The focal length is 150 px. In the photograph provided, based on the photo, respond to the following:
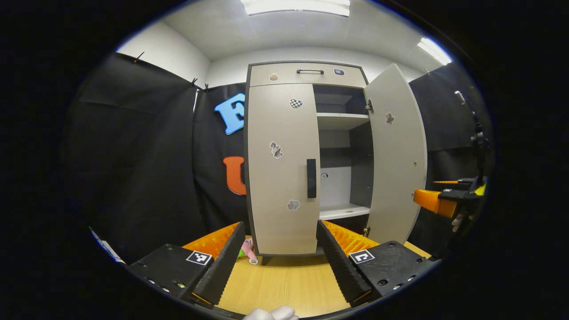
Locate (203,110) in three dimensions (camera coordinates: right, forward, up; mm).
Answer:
(-624, 922, 447)

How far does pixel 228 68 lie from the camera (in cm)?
131.8

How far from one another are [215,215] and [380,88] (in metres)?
1.28

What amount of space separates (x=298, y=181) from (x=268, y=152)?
0.482ft

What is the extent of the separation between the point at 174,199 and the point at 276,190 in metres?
0.70

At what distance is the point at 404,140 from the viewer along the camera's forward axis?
0.29 metres

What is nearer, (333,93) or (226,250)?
(226,250)

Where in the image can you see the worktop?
(285, 284)

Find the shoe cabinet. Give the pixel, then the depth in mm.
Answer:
(306,160), 460 mm

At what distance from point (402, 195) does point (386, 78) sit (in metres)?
0.42

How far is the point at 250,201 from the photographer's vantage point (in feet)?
1.56

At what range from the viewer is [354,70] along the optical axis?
0.46 meters

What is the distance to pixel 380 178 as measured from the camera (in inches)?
16.74

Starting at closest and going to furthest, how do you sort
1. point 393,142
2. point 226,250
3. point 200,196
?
point 226,250 < point 393,142 < point 200,196

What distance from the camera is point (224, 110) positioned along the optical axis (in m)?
0.94

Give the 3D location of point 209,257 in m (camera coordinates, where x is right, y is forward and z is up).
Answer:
(-0.050, 0.066, -0.074)

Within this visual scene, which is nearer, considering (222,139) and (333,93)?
(333,93)

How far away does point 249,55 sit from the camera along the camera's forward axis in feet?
4.26

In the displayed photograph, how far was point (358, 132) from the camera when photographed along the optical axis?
612 mm
